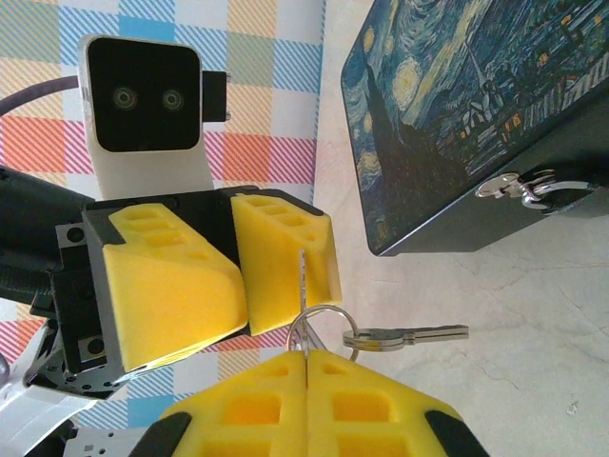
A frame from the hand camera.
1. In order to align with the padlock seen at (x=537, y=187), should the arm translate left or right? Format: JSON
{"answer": "right"}
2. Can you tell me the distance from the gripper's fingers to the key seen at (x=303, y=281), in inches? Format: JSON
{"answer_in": 1.0}
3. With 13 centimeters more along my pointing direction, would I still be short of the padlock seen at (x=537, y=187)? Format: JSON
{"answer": false}
